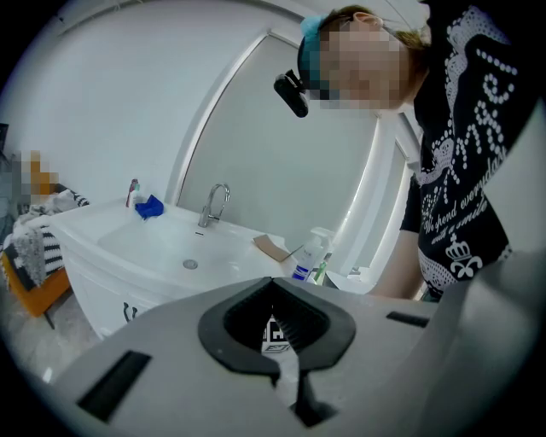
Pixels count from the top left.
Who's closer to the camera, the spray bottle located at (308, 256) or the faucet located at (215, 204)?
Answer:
spray bottle
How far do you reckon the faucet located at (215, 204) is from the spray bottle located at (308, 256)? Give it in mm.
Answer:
717
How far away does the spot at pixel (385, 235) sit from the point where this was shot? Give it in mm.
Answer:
1701
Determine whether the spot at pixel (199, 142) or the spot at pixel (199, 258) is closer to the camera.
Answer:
spot at pixel (199, 258)
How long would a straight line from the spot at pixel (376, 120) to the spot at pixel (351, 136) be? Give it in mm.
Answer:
658
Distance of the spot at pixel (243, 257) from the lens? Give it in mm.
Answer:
561
